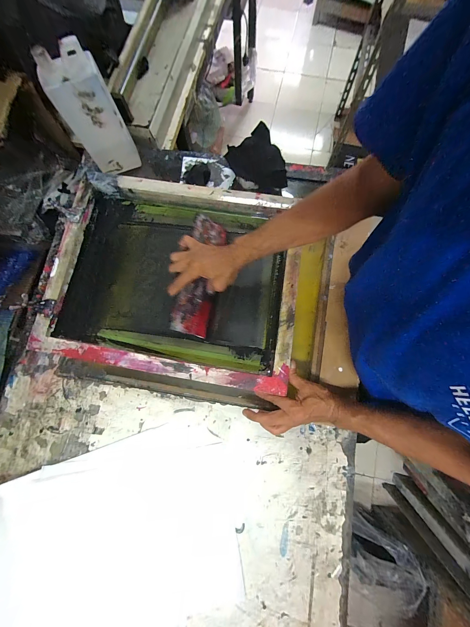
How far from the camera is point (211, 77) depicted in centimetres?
122.8

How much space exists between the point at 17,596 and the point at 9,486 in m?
0.17

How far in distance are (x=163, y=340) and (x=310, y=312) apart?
1.092 ft

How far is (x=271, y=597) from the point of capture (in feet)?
1.34

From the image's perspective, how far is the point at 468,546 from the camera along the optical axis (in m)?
0.70

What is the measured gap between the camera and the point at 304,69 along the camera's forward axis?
162.9 centimetres

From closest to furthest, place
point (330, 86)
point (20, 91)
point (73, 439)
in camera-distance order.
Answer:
point (73, 439) → point (20, 91) → point (330, 86)

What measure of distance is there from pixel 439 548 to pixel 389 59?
69.78 inches

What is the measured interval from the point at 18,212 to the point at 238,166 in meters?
0.57

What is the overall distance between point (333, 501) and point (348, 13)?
2.56 m

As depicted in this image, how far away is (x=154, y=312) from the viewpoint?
49.9cm

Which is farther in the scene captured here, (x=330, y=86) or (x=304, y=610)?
(x=330, y=86)

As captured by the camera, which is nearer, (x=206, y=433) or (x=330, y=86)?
(x=206, y=433)

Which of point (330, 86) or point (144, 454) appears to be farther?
point (330, 86)

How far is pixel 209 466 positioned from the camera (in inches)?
17.90

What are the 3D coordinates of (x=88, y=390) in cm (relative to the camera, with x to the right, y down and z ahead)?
(-29.8, 15.8, 48.0)

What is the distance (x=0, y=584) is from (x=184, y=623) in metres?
0.31

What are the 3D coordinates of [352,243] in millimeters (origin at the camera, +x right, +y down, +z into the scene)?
(261, -156, 524)

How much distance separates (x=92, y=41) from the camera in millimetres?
507

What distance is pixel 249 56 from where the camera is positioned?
48.65 inches

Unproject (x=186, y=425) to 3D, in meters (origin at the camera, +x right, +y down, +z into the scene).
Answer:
(-0.096, 0.222, 0.466)

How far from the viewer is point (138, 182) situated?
521 millimetres

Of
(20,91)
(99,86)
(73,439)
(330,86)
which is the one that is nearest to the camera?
(99,86)
